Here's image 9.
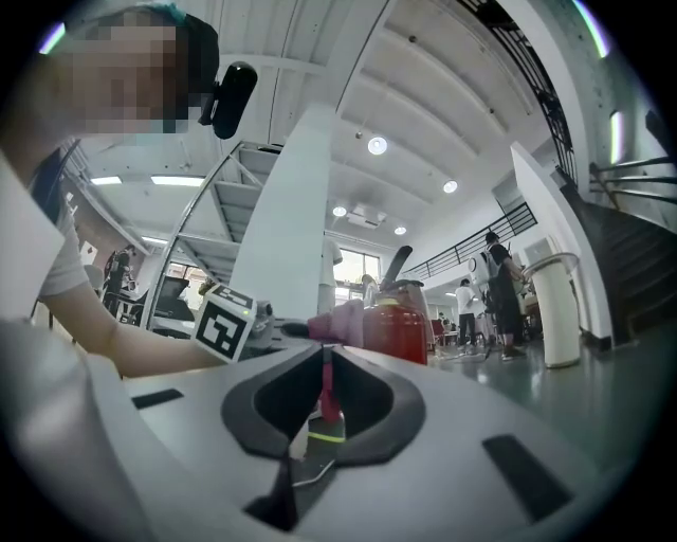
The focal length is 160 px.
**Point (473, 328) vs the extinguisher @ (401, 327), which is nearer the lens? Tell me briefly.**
Closer: the extinguisher @ (401, 327)

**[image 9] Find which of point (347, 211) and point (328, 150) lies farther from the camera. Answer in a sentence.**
That would be point (347, 211).

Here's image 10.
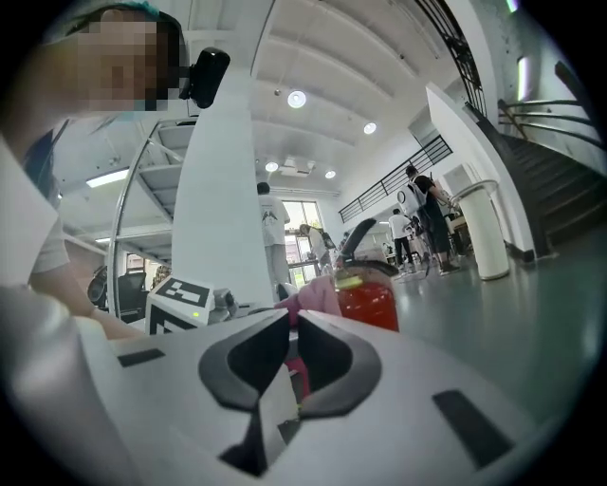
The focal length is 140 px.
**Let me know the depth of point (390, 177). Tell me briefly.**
Looks like 5.29 meters.

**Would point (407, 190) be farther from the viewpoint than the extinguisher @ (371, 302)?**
Yep.

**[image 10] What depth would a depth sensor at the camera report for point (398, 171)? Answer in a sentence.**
The depth is 4.88 meters.

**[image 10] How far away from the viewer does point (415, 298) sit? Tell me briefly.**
Looks like 1.15 meters.

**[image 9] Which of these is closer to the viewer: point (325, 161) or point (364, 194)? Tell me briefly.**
Point (325, 161).

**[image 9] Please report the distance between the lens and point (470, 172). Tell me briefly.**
Around 4.71 meters.

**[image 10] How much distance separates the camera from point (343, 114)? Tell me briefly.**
Roughly 4.51 meters from the viewpoint.

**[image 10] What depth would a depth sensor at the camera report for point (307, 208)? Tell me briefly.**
7.63 meters from the camera.

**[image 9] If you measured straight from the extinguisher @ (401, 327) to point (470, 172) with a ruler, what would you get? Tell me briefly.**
About 8.10 meters.

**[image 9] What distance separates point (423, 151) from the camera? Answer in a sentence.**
It's roughly 4.52 meters from the lens.

